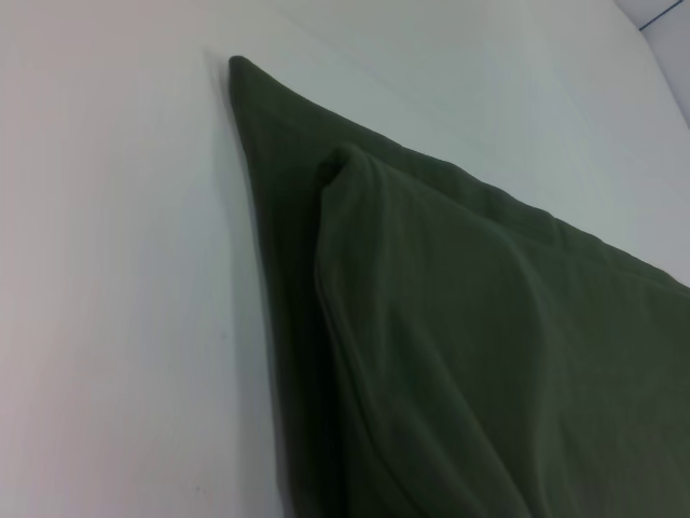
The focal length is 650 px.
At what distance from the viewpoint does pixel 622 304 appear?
432mm

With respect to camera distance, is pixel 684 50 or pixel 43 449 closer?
pixel 43 449

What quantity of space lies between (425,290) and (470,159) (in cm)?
14.1

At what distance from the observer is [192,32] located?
259 millimetres

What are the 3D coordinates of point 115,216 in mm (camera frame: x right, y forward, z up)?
(-65, 194, 14)

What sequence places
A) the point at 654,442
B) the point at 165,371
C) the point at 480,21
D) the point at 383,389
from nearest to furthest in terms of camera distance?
1. the point at 165,371
2. the point at 383,389
3. the point at 654,442
4. the point at 480,21

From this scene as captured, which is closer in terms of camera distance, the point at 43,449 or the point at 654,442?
the point at 43,449

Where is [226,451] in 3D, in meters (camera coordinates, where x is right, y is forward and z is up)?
(-0.031, 0.184, -0.052)

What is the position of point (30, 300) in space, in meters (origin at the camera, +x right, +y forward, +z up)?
(-0.076, 0.165, -0.009)

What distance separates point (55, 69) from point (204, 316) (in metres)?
0.089

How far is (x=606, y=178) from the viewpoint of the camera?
56.1 cm

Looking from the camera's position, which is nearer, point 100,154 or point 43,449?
point 43,449

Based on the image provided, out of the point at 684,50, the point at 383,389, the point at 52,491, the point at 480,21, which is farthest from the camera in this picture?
the point at 684,50

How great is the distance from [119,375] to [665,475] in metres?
0.318

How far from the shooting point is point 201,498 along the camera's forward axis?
172mm

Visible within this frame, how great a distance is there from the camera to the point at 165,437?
173 mm

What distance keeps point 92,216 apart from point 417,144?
7.97 inches

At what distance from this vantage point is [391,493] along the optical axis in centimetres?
20.1

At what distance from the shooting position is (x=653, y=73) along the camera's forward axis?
951mm

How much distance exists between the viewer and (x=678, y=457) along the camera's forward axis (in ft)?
1.263

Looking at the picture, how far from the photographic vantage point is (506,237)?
0.342 m

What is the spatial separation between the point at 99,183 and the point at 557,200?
0.344m
